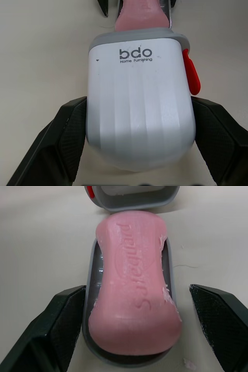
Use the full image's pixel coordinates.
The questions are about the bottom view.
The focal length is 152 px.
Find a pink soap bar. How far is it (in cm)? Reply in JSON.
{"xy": [133, 286], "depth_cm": 7.2}
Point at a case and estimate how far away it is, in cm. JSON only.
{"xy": [169, 263], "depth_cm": 10.2}
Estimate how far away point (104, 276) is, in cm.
8.3
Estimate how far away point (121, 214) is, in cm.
9.4
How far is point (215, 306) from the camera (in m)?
0.072
